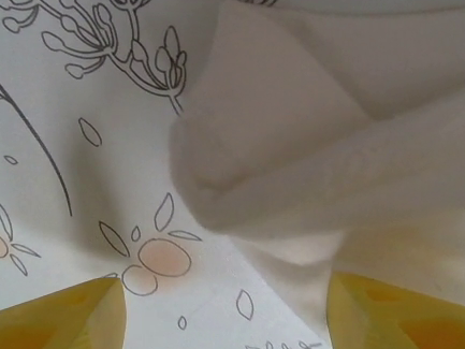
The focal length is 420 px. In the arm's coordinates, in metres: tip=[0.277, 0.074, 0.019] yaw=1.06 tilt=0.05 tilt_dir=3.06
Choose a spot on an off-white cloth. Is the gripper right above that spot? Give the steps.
Off-white cloth: at (388, 141)
Going straight down, the gripper lands at: (226, 269)
Gap right in the image ≈ 0.033 m
Gap up in the image ≈ 0.036 m
Image right, in the arm's axes = (cos(yaw), sin(yaw)) = (cos(1.06), sin(1.06)) = (0.489, 0.872)
Image up, in the arm's axes = (-sin(yaw), cos(yaw)) = (-0.872, 0.489)
Move = gap right * image right + gap up * image up = 0.033 * (0.489, 0.872) + 0.036 * (-0.872, 0.489) = (-0.015, 0.046) m
New position = tip + move = (0.277, 0.074) + (-0.015, 0.046) = (0.262, 0.120) m
Distance to move = sqrt((-0.015)^2 + 0.046^2) = 0.048 m
Lined up (within 0.02 m)? 0.048 >= 0.02, so no
